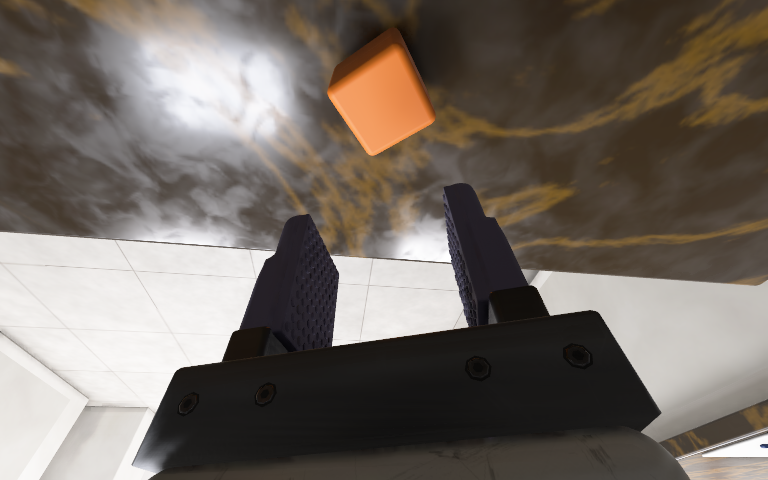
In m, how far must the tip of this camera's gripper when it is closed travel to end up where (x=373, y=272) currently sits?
1.526

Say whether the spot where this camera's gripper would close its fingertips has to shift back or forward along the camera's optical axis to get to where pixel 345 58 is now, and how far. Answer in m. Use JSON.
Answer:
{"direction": "forward", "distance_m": 0.077}

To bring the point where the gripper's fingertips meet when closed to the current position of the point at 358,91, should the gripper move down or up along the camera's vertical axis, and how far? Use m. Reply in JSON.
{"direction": "up", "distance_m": 0.082}

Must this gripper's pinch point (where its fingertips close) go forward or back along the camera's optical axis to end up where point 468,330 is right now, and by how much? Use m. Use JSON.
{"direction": "back", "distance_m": 0.067}

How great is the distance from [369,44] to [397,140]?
0.061 m

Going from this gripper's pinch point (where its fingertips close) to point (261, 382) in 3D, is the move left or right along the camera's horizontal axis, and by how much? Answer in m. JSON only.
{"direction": "left", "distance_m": 0.027}

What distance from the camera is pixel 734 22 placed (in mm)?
201

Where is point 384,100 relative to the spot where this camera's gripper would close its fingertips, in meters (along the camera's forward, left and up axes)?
(0.048, 0.000, 0.078)

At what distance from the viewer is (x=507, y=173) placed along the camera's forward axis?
0.896 ft

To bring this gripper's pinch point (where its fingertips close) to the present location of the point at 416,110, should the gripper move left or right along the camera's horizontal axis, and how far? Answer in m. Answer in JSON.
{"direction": "right", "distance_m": 0.019}

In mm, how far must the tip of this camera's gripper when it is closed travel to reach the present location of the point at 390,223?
178

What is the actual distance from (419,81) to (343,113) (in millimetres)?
47

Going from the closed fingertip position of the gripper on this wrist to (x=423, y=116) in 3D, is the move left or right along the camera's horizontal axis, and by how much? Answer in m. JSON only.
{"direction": "right", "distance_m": 0.023}

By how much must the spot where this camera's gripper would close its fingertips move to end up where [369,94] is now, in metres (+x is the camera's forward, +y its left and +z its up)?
(0.045, 0.009, 0.081)

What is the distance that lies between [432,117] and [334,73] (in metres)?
0.067

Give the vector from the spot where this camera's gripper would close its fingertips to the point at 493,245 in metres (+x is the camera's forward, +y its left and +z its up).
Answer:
(-0.043, -0.030, -0.004)

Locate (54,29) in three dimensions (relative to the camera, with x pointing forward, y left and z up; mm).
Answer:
(193, 204, 131)

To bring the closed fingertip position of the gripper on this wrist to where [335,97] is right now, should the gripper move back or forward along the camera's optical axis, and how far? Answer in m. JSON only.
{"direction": "forward", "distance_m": 0.046}

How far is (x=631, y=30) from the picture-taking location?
0.202 meters

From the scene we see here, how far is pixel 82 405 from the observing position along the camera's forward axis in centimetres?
257.2
